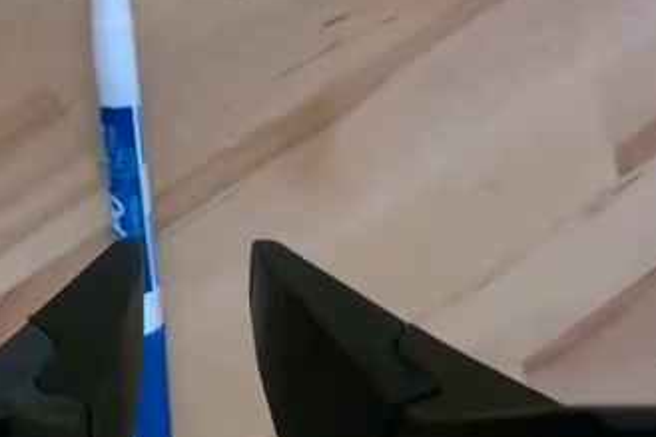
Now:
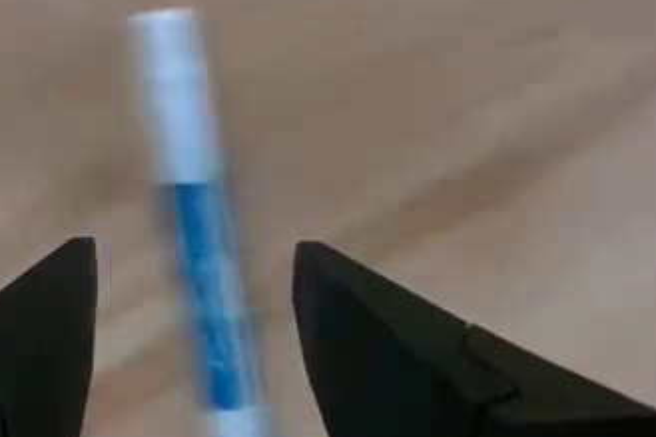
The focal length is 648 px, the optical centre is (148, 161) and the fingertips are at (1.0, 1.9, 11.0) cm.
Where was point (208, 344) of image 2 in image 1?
[128, 237]
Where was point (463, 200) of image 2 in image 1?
[290, 135]
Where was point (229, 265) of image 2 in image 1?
[145, 174]
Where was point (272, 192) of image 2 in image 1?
[172, 119]
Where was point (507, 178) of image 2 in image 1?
[313, 121]
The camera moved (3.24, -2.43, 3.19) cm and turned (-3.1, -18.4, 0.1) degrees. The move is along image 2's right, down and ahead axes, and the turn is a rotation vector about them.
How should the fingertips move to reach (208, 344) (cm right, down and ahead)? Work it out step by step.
In image 1: (128, 237)
Lens distortion: small
Corrected for the turn = (128, 237) rotated by (3.1, 18.4, -0.1) degrees = (341, 204)
Disparity in y = 204 - 344 = -140 px
Pixels from centre = 204 - 161 = 43 px
Depth = (focal length · move down - pixels from centre · move ahead) / disparity = (648 · (-2.43) - 43 · 3.19) / (-140) = (-1574.64 - 137.17) / (-140) = -1711.81 / (-140) = 12.2 cm
Right of the camera = (x - centre x) · depth / focal length = (208 - 148) · 12.2 / 648 = 1.1 cm
Down from the camera = (y - centre y) · depth / focal length = (344 - 161) · 12.2 / 648 = 3.4 cm
From the fingertips = (right, down, depth) - fingertips = (1.1, 3.4, 12.2) - (1.0, 1.9, 11.0) = (0.1, 1.5, 1.2) cm
Would closing now pinch that exact spot? no
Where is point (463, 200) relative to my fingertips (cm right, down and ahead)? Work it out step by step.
In image 1: (290, 135)
Lens distortion: small
Corrected for the turn = (290, 135) rotated by (3.1, 18.4, -0.1) degrees = (535, 93)
Disparity in y = 93 - 200 = -107 px
Pixels from centre = 93 - 161 = -68 px
Depth = (focal length · move down - pixels from centre · move ahead) / disparity = (648 · (-2.43) - (-68) · 3.19) / (-107) = (-1574.64 - (-216.92)) / (-107) = -1357.72 / (-107) = 12.7 cm
Right of the camera = (x - centre x) · depth / focal length = (463 - 148) · 12.7 / 648 = 6.2 cm
Down from the camera = (y - centre y) · depth / focal length = (200 - 161) · 12.7 / 648 = 0.8 cm
From the fingertips = (right, down, depth) - fingertips = (6.2, 0.8, 12.7) - (1.0, 1.9, 11.0) = (5.2, -1.1, 1.7) cm
Would closing now pinch that exact spot? no
